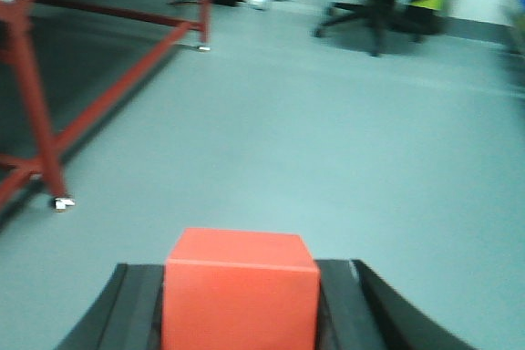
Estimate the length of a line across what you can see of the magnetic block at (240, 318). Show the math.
Physical size ~ 3.3 cm
Opposite edges: (162, 314), (315, 322)
Apparent size = sqrt((315 - 162)**2 + (322 - 314)**2) = 153 px
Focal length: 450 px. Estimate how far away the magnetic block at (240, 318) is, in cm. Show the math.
Distance = focal length * physical size / apparent size = 450 * 3.3 / 153 = 9.7 cm
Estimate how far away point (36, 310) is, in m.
1.247
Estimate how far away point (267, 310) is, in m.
0.096
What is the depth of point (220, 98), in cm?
213.1
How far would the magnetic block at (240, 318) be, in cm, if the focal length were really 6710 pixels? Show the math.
Distance = focal length * physical size / apparent size = 6710 * 3.3 / 153 = 144.7 cm
